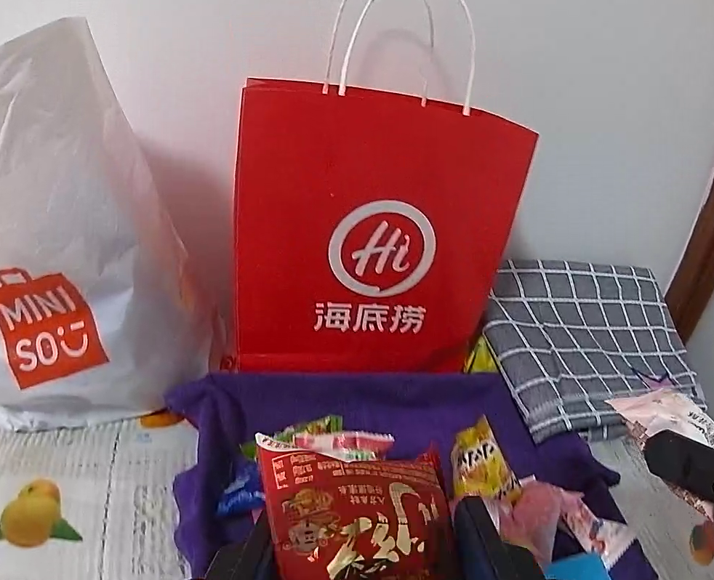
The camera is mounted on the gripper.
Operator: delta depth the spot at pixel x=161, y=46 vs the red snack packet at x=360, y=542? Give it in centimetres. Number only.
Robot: 26.2
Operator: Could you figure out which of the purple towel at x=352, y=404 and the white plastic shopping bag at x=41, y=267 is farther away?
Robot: purple towel
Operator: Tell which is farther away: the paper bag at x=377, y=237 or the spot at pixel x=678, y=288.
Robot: spot at pixel x=678, y=288
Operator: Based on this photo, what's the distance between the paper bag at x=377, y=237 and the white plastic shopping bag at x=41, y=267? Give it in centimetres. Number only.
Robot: 24.5
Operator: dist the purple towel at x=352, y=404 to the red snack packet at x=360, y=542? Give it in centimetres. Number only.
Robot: 31.7
